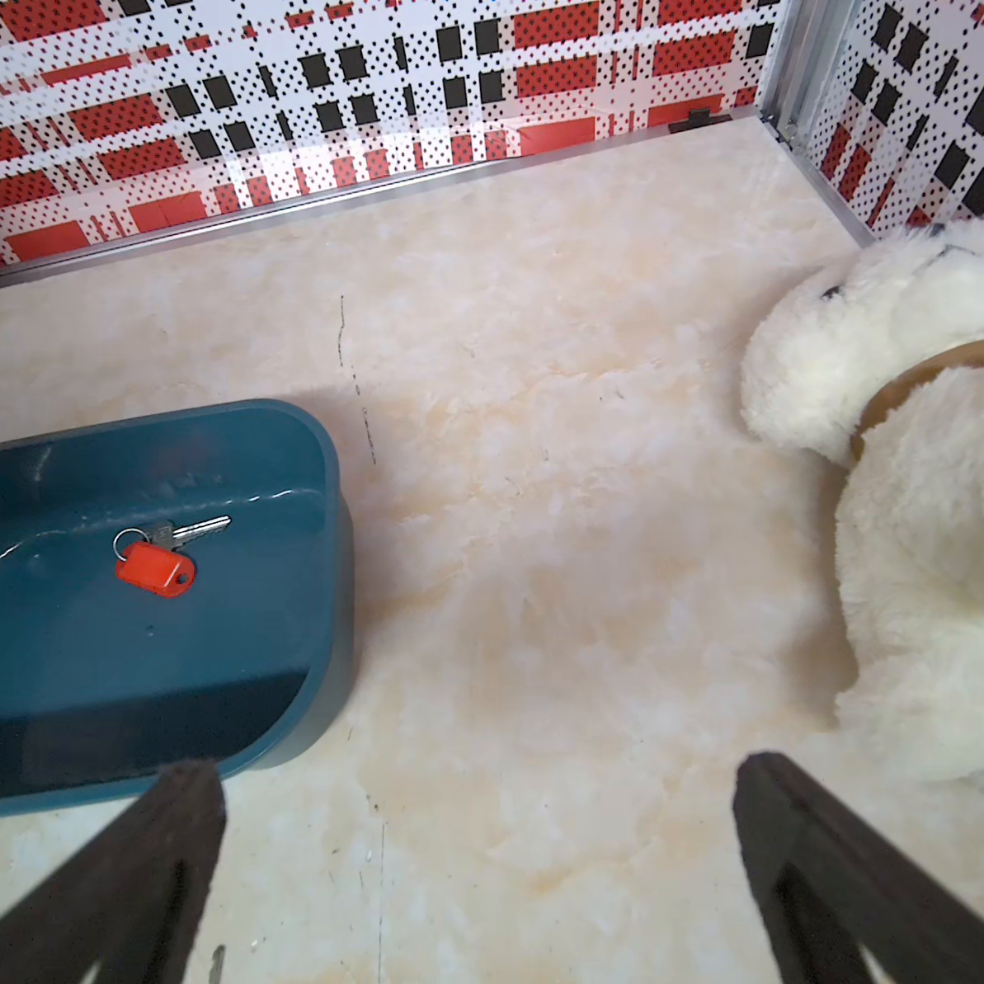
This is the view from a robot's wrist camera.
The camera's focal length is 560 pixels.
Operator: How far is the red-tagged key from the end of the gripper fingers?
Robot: Something like 10.7 inches.
